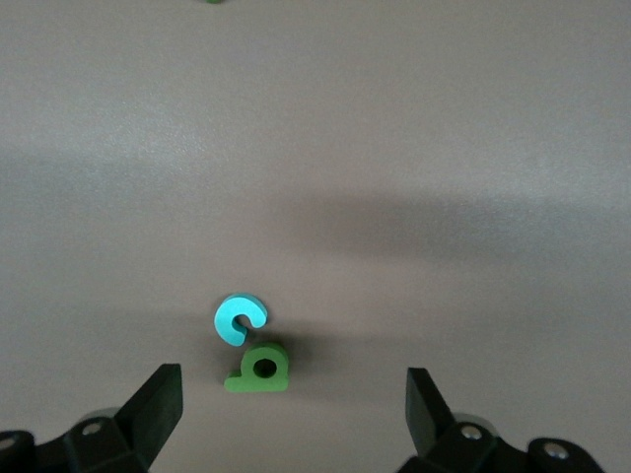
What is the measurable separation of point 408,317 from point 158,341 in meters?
0.131

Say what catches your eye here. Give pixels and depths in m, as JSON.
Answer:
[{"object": "green letter", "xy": [260, 369], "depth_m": 0.201}]

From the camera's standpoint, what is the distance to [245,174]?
187 millimetres

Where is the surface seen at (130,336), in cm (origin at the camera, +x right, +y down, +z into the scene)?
(-9.7, 4.9, 19.6)

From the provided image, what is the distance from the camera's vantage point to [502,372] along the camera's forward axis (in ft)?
0.675

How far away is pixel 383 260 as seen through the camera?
0.640 ft

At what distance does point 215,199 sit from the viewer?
0.188m

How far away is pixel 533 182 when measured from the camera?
0.192m

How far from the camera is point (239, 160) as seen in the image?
185mm

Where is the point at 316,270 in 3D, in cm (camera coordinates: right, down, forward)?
(-0.1, 1.5, 19.5)

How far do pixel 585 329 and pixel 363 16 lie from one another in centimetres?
19.8

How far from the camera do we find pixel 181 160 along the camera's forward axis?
0.184 meters

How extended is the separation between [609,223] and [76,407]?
0.295m

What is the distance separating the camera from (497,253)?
0.645 feet

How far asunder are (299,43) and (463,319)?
161 millimetres
